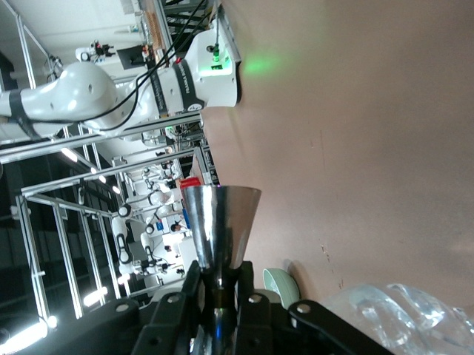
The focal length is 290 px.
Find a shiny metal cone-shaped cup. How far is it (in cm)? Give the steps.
Location: (221, 211)
Edges: (219, 288), (222, 186)
Size in pixels = √((222 - 219)² + (288 - 186)²) = 102 px
Real size ≈ 4.7 cm
Distance = focal length · real size / size in pixels = 290 · 4.7 / 102 = 13.4 cm
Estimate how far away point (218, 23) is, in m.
0.706
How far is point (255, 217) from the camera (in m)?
0.908
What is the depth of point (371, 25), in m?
0.282
